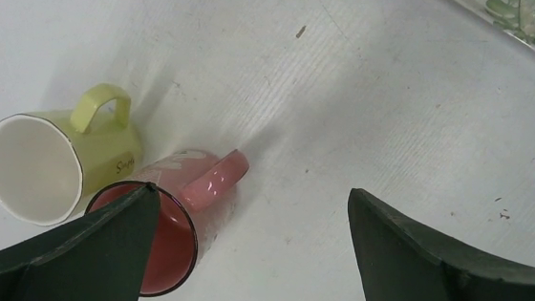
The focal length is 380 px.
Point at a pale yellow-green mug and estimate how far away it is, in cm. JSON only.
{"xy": [48, 160], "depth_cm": 29.3}
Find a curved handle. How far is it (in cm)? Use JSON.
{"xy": [204, 190], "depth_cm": 25.5}
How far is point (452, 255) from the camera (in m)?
0.080
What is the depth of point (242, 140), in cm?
35.4
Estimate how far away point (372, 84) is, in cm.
32.3
